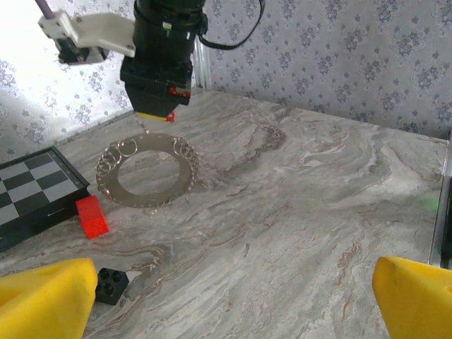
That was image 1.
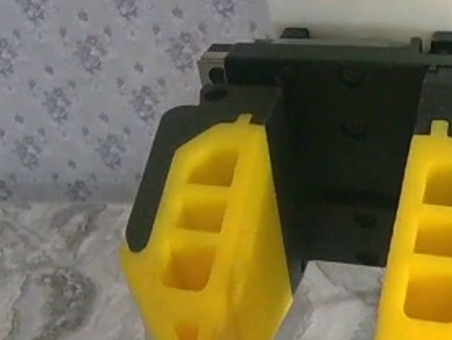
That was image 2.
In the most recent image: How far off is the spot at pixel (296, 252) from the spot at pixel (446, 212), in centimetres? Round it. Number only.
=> 7
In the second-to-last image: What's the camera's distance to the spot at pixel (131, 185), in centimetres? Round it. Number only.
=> 49
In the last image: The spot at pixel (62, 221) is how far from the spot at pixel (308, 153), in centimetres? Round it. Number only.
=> 64
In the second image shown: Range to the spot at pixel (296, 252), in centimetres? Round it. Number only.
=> 18
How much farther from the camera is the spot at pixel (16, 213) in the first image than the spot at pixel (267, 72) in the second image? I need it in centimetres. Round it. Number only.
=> 22
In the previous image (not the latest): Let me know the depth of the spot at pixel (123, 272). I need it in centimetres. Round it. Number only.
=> 32
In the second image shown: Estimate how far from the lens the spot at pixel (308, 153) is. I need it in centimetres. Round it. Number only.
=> 17
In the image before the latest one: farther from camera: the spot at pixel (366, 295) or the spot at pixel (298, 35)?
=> spot at pixel (298, 35)
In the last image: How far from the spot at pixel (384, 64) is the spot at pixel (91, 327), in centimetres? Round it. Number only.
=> 50
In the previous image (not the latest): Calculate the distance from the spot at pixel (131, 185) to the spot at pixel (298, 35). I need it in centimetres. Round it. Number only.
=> 58
